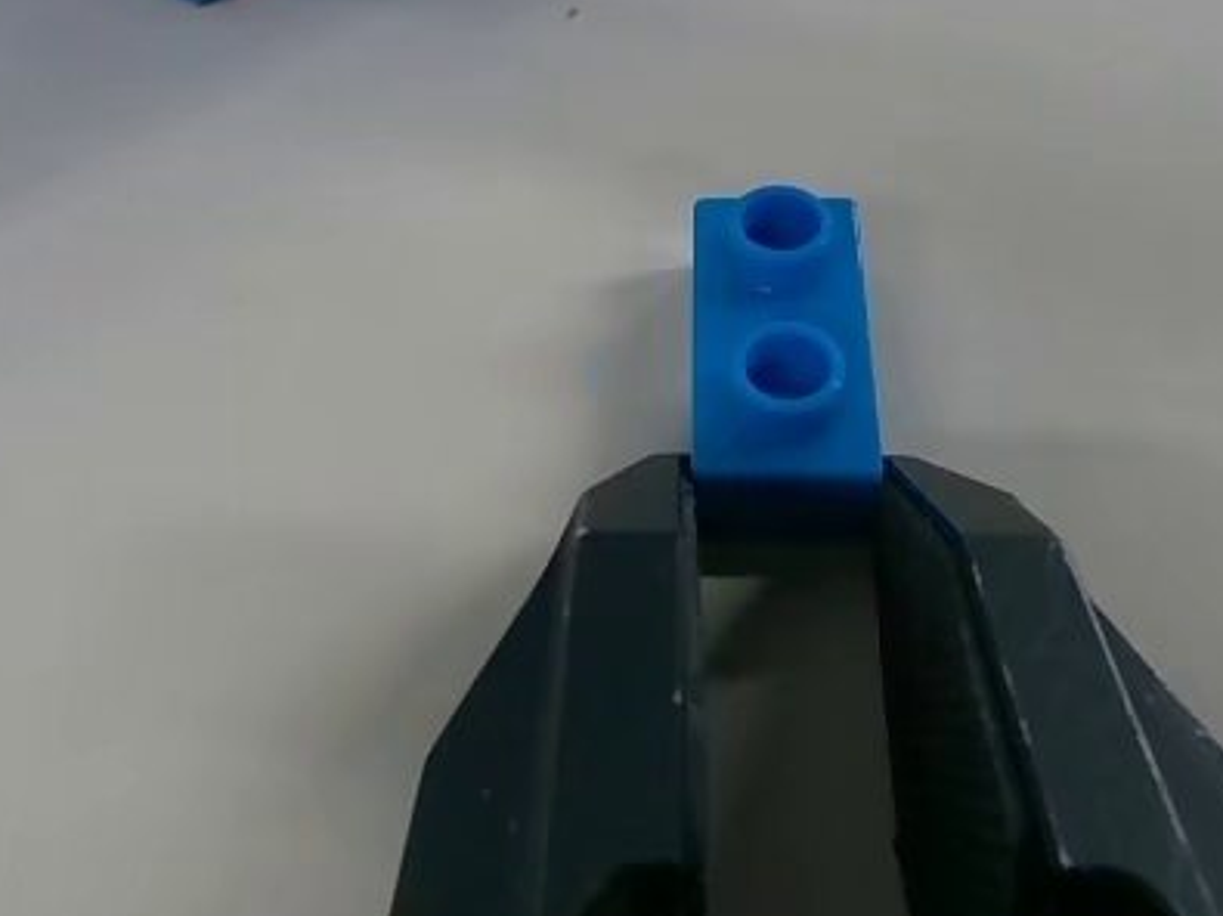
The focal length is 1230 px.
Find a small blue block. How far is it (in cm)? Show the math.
Location: (781, 369)
Endpoints: (695, 343), (868, 343)
Size in pixels = 868 − 695 = 173 px
True size ≈ 1.4 cm
Distance from the camera = focal length × true size ÷ size in pixels = 1230 × 1.4 ÷ 173 = 10.0 cm
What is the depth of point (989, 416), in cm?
12.0
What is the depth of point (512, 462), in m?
0.119
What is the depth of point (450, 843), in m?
0.062
